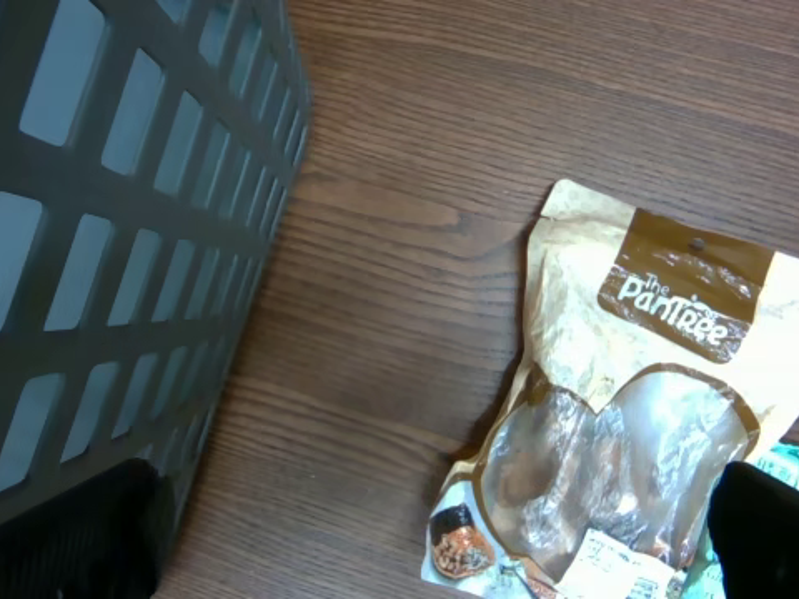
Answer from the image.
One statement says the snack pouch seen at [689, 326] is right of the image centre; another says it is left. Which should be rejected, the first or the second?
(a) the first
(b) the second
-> b
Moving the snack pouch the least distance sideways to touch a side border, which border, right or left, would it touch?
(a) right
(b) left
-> a
